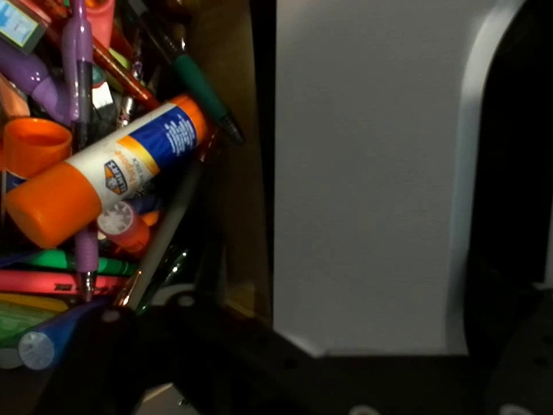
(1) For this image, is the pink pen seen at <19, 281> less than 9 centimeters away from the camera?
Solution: no
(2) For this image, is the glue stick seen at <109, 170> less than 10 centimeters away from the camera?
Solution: no
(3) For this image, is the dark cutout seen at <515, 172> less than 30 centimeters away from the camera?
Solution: yes
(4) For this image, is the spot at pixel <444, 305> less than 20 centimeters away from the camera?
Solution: yes
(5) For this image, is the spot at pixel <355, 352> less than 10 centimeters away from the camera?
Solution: no
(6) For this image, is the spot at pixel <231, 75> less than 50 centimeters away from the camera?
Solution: yes
